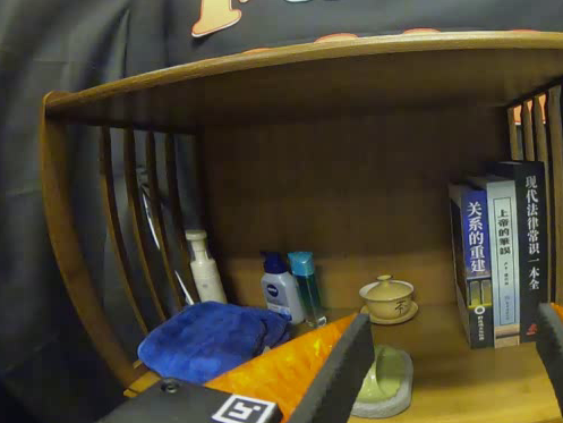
* **the spot at pixel (305, 79) farther than the spot at pixel (514, 57) by:** 10.1 centimetres
* **the spot at pixel (305, 79) distance from the white pump bottle seen at (205, 265):** 41.6 centimetres
* **depth of the spot at pixel (238, 90):** 35.0 centimetres
* **depth reading for the white pump bottle seen at (205, 265):** 62.4 centimetres
